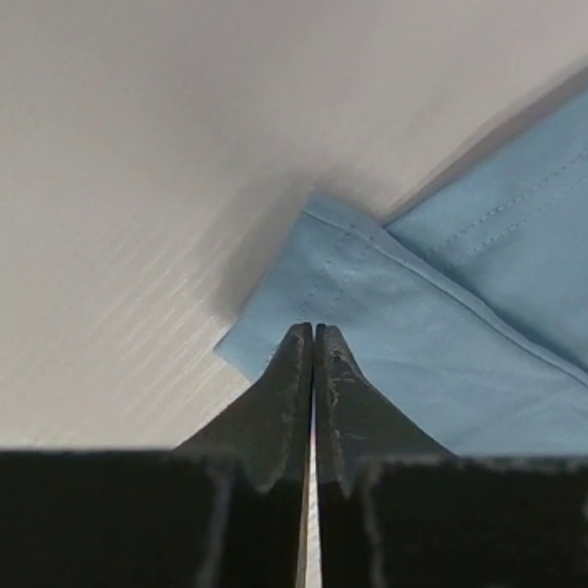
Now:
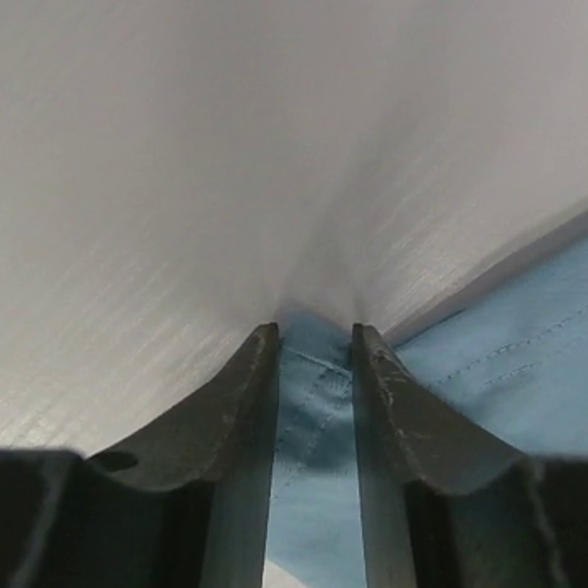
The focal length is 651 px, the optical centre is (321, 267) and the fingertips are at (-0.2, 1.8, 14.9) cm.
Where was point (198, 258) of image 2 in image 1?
[233, 140]
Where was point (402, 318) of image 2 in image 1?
[407, 189]
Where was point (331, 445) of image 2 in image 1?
[349, 305]
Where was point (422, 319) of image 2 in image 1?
[424, 190]
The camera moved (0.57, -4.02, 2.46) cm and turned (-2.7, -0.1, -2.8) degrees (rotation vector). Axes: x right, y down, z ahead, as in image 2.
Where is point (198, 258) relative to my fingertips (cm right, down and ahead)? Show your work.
Match in image 1: (233, 140)
Lens distortion: small
With the camera's turn undone = (233, 140) rotated by (2.7, 0.1, 2.8) degrees = (240, 104)
Shift in y = 104 - 258 = -154 px
Pixels from centre = 104 - 267 = -163 px
Depth = (focal length * move down - pixels from centre * move ahead) / shift = (651 * (-4.02) - (-163) * 2.46) / (-154) = (-2617.02 - (-400.98)) / (-154) = -2216.04 / (-154) = 14.4 cm
Right of the camera = (x - centre x) * depth / focal length = (198 - 321) * 14.4 / 651 = -2.7 cm
Down from the camera = (y - centre y) * depth / focal length = (258 - 267) * 14.4 / 651 = -0.2 cm
From the fingertips = (right, down, depth) - fingertips = (-2.7, -0.2, 14.4) - (-0.2, 1.8, 14.9) = (-2.5, -2.0, -0.5) cm
Between the fingers? maybe
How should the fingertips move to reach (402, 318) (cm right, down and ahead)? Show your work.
Match in image 1: (407, 189)
Lens distortion: small
With the camera's turn undone = (407, 189) rotated by (2.7, 0.1, 2.8) degrees = (413, 162)
Shift in y = 162 - 318 = -156 px
Pixels from centre = 162 - 267 = -105 px
Depth = (focal length * move down - pixels from centre * move ahead) / shift = (651 * (-4.02) - (-105) * 2.46) / (-156) = (-2617.02 - (-258.3)) / (-156) = -2358.72 / (-156) = 15.1 cm
Right of the camera = (x - centre x) * depth / focal length = (402 - 321) * 15.1 / 651 = 1.9 cm
Down from the camera = (y - centre y) * depth / focal length = (318 - 267) * 15.1 / 651 = 1.2 cm
From the fingertips = (right, down, depth) - fingertips = (1.9, 1.2, 15.1) - (-0.2, 1.8, 14.9) = (2.1, -0.6, 0.2) cm
Between the fingers? maybe
